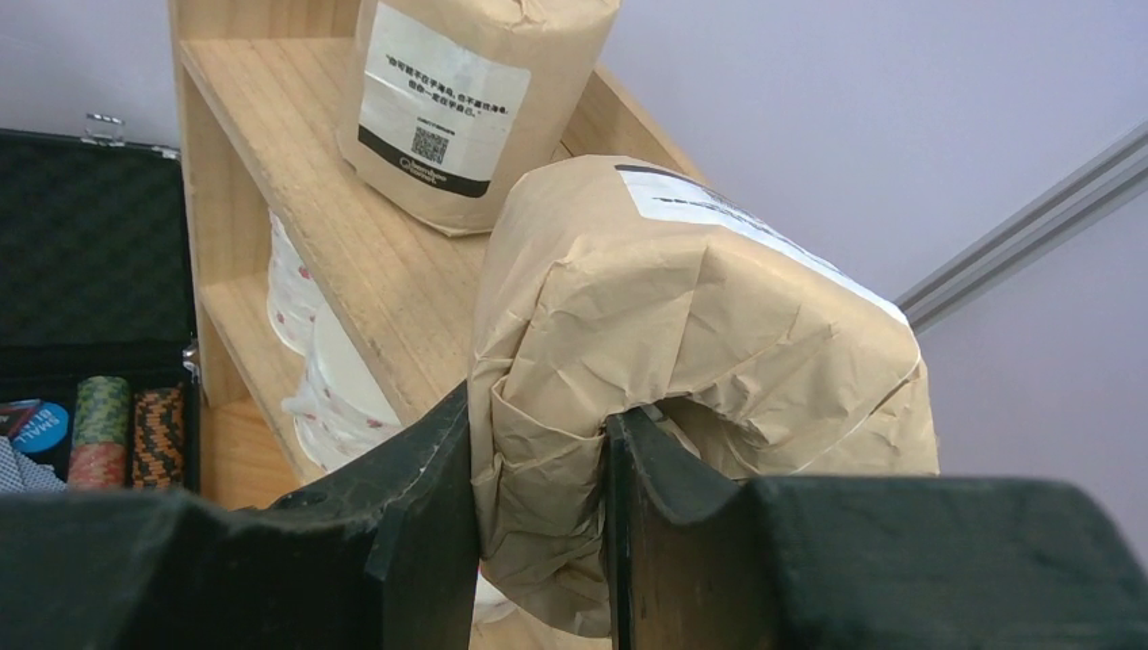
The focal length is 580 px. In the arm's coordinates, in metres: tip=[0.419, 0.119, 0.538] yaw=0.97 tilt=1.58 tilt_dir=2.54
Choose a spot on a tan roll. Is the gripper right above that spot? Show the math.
Tan roll: at (471, 68)
Where the gripper would land: (545, 391)
Gap right in the image ≈ -0.036 m
Gap up in the image ≈ 0.133 m
Image right, in the arm's axes = (cos(yaw), sin(yaw)) = (cos(0.97), sin(0.97)) = (0.565, 0.825)
Image up, in the arm's axes = (-sin(yaw), cos(yaw)) = (-0.825, 0.565)
Move = gap right × image right + gap up × image up = -0.036 × (0.565, 0.825) + 0.133 × (-0.825, 0.565) = (-0.130, 0.045) m
New position = tip + move = (0.419, 0.119) + (-0.130, 0.045) = (0.289, 0.164) m
Distance to move = √((-0.130)² + 0.045²) = 0.138 m
Lined up (within 0.02 m)? 0.138 ≥ 0.02, so no
